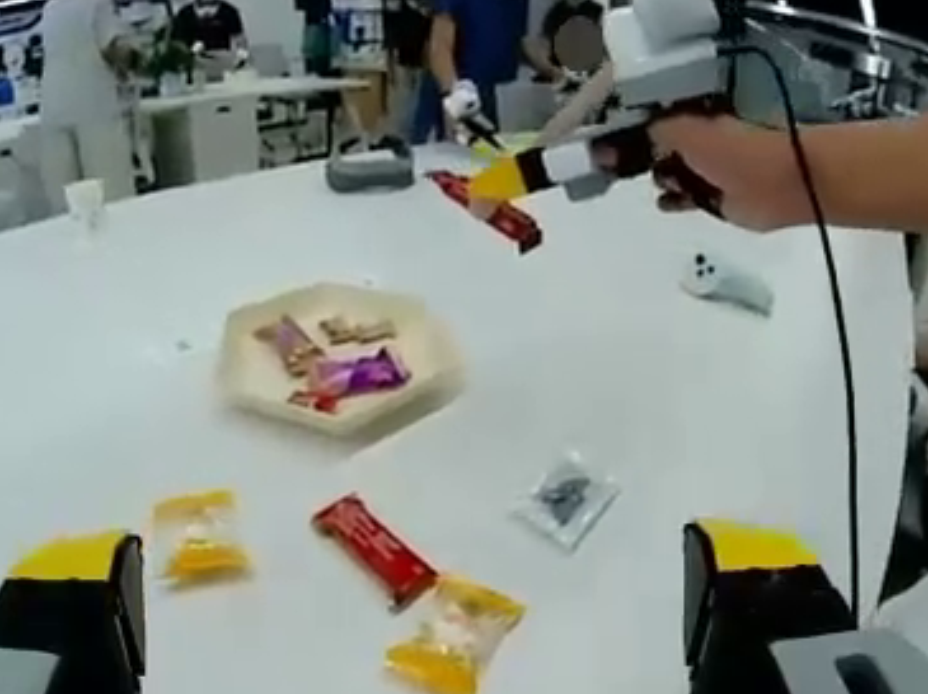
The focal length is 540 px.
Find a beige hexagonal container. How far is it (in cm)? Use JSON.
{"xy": [240, 390], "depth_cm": 41.4}
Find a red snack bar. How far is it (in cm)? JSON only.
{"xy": [377, 550], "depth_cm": 28.6}
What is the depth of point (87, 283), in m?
0.618
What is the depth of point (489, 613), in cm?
24.7
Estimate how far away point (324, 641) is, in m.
0.240
